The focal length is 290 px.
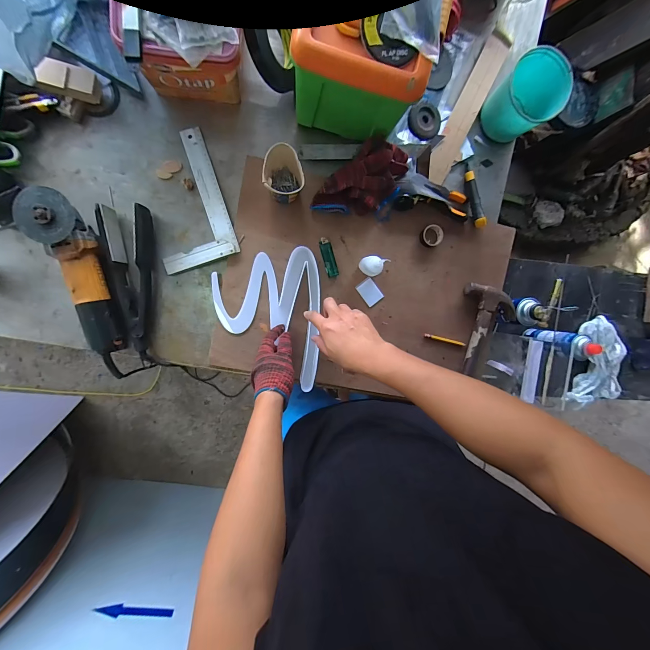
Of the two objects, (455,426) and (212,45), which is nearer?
(455,426)

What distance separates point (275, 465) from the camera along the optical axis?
16.12 inches

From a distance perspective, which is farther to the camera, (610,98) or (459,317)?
(610,98)

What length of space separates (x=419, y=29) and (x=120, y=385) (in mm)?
1497

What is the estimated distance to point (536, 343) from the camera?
0.648 m

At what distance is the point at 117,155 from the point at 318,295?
47.1 centimetres

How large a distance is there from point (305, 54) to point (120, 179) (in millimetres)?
412

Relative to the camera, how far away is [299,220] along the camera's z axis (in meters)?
0.599

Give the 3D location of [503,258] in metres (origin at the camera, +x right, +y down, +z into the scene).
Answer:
(0.397, -0.148, 0.654)

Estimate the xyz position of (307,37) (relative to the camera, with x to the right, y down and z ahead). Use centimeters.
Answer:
(-2.4, -40.0, 40.9)

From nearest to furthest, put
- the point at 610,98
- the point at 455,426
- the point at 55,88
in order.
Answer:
the point at 455,426 < the point at 55,88 < the point at 610,98

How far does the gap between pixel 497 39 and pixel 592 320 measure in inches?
31.20

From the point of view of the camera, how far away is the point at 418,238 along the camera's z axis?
62.8cm

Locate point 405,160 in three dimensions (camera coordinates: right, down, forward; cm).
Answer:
(16.2, -33.0, 59.2)

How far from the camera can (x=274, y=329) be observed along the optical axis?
1.894 ft

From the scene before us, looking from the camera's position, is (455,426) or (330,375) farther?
(330,375)

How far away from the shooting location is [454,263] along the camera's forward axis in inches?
25.41

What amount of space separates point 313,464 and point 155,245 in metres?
0.509

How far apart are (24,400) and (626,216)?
3.078 meters

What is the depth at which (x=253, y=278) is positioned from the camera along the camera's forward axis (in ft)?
1.939

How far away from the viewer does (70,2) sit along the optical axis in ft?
1.666

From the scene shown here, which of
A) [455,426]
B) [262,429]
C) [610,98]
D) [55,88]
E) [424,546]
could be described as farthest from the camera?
[610,98]

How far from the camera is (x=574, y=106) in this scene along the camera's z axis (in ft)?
3.522
